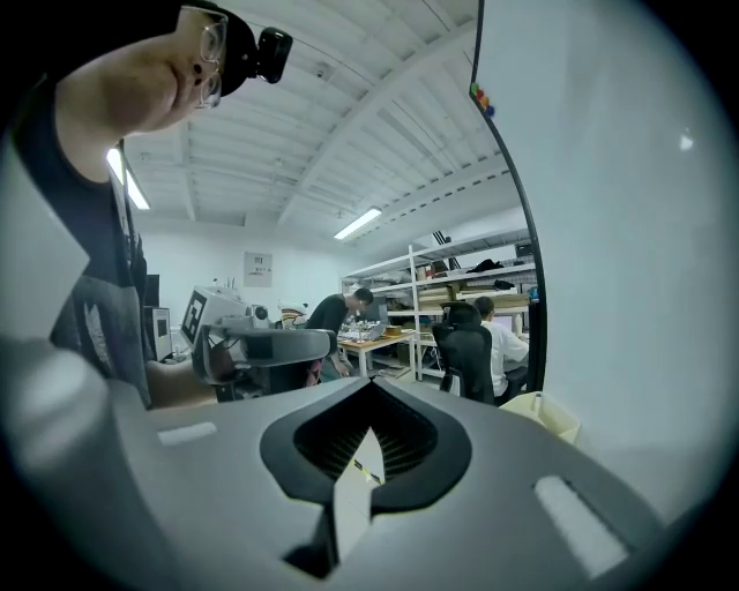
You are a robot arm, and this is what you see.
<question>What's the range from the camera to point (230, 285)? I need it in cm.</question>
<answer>223.9 cm</answer>
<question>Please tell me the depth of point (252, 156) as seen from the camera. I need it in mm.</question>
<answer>1434 mm</answer>
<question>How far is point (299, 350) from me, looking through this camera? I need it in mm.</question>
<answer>129 mm</answer>
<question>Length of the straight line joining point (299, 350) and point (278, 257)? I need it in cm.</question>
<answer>314.3 cm</answer>
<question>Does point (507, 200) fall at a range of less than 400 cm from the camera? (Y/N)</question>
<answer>Y</answer>
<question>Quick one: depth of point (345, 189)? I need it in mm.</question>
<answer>2337 mm</answer>
